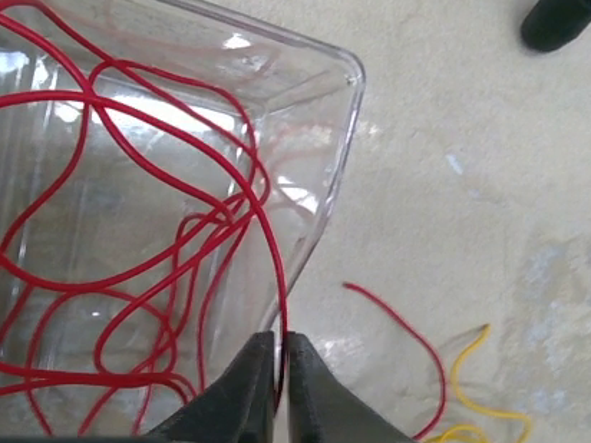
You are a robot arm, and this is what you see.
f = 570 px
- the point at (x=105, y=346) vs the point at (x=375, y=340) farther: the point at (x=375, y=340)
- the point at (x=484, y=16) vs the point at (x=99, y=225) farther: the point at (x=484, y=16)
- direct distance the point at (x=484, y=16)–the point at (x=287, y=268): 5 inches
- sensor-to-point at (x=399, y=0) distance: 8 inches
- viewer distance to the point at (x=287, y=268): 8 inches
